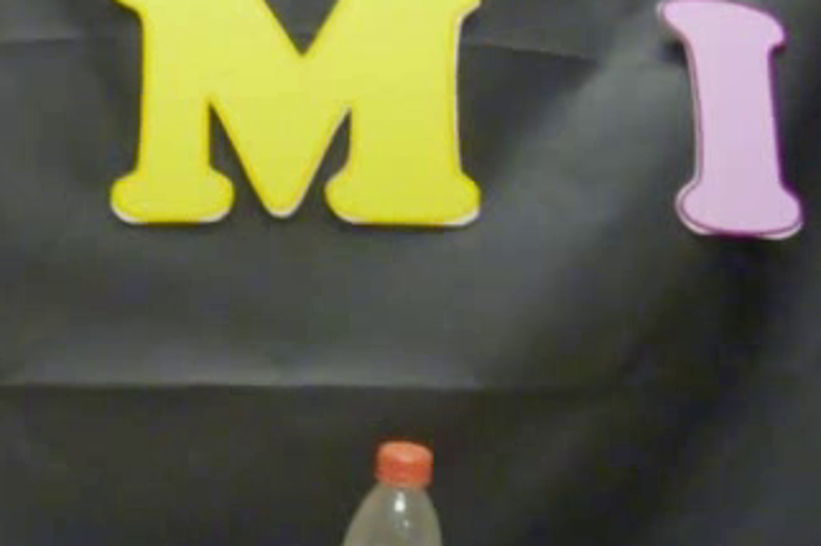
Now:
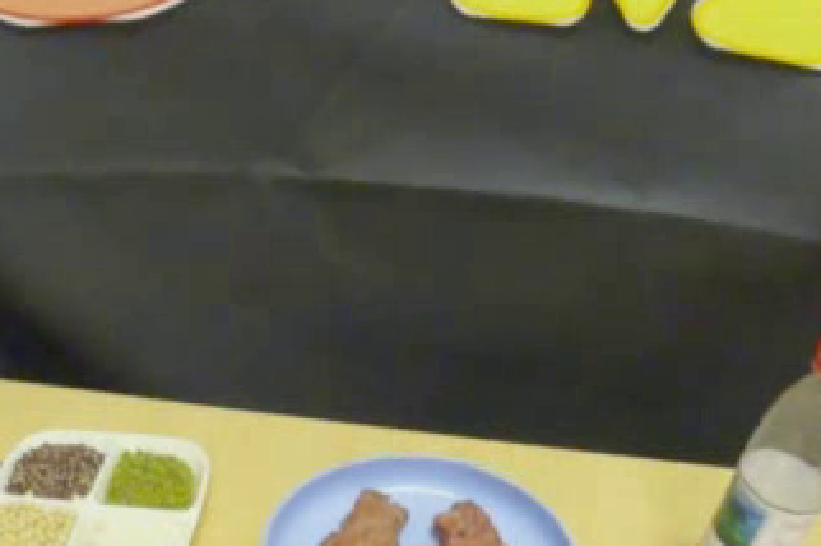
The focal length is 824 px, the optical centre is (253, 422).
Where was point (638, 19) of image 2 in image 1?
[277, 205]
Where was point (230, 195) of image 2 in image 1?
out of view
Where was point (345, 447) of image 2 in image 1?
out of view
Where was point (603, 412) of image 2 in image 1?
out of view
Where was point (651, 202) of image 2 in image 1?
[301, 374]
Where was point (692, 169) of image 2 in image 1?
[338, 338]
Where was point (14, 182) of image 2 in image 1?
out of view
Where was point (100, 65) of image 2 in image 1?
out of view
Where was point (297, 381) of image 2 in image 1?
out of view
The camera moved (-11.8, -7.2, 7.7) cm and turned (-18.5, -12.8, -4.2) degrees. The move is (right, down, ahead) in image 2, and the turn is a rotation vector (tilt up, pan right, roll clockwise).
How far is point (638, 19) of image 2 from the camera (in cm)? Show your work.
Same point in image 1: (277, 205)
Lens distortion: too large to triangulate
Estimated depth ~ 56.2 cm
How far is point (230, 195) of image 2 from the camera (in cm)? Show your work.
Same point in image 1: out of view, so can't triangulate
Estimated depth ~ 70.2 cm
